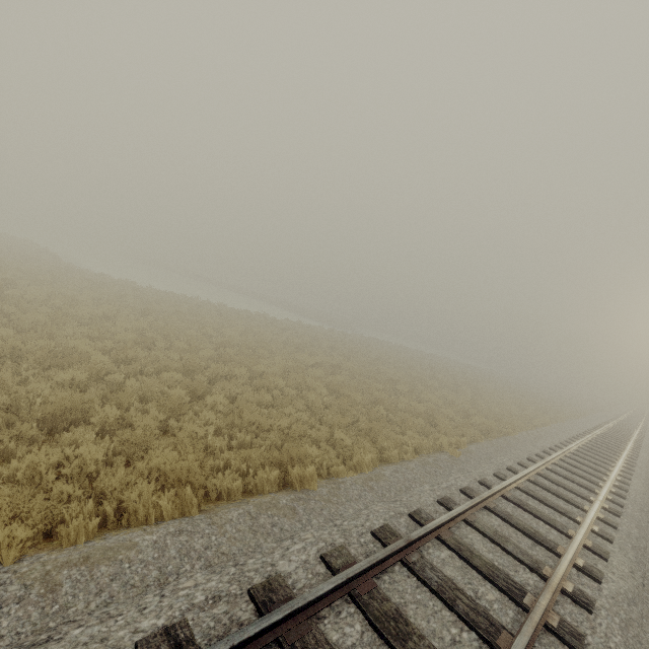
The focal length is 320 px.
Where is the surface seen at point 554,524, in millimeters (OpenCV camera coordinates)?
(4858, 4236, 6863)

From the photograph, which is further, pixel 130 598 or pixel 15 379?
pixel 15 379

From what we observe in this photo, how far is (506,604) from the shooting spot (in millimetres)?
4375

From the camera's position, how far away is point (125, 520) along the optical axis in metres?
4.27

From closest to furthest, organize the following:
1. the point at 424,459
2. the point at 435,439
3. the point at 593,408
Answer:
the point at 424,459 < the point at 435,439 < the point at 593,408

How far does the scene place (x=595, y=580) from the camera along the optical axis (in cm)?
545

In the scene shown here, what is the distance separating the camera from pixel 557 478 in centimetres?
1000

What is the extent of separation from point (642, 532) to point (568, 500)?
1847 mm

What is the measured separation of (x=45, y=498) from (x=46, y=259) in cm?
2839

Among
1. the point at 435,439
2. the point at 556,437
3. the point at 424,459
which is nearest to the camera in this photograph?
the point at 424,459

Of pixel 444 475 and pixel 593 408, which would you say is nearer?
pixel 444 475

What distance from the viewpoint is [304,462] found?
7.29 m

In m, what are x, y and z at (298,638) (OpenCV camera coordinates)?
(-0.25, 3.00, 3.10)

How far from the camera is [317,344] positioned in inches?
945

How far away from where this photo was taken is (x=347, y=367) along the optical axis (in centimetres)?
1870

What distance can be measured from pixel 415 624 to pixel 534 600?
2102 mm

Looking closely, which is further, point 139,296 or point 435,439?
point 139,296

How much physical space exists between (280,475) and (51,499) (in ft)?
11.4

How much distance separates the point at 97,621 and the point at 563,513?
908 centimetres

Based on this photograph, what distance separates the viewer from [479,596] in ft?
14.4

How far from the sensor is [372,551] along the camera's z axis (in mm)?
4617

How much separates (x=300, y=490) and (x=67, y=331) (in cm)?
994
